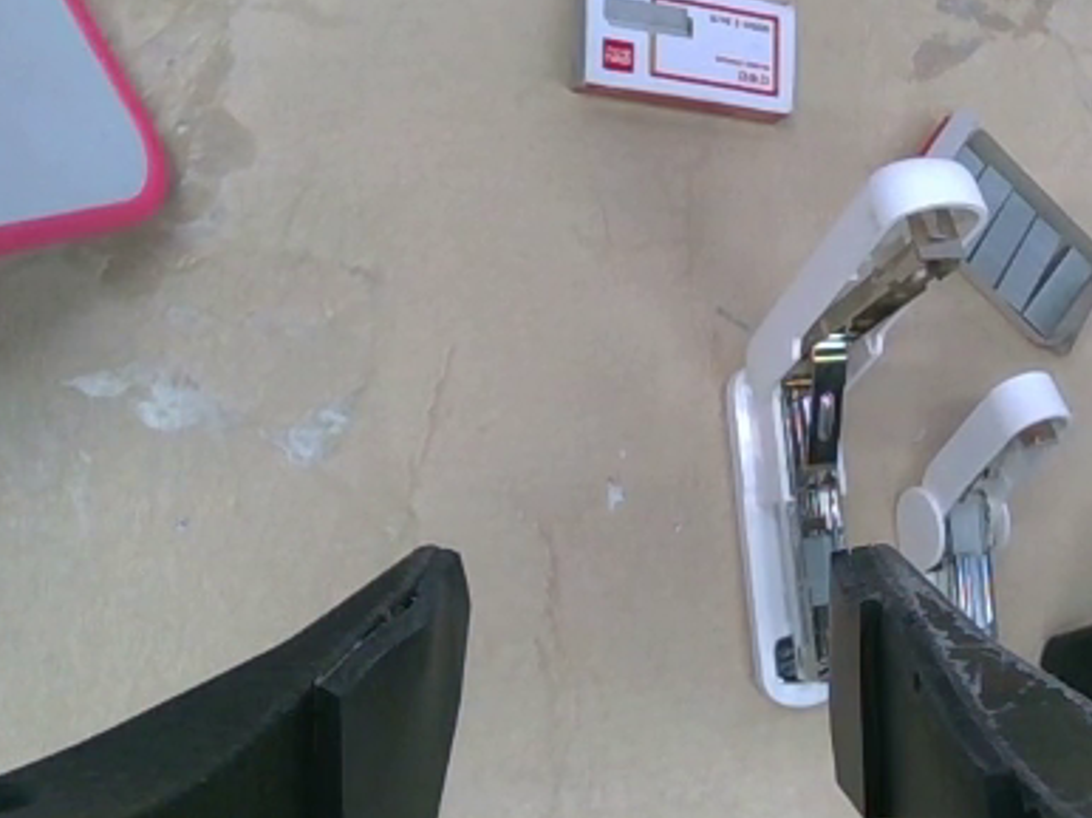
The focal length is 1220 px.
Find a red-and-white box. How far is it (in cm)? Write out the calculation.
Location: (686, 46)
Edge pixels: (583, 28), (792, 62)
Span in the image = sqrt((792 - 583)^2 + (62 - 28)^2) = 212 px
Physical span ≈ 6.7 cm
Depth = focal length * physical span / span in the image = 1220 * 6.7 / 212 = 38.6 cm
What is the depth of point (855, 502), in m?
0.39
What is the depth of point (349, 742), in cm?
9.5
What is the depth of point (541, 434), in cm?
35.7
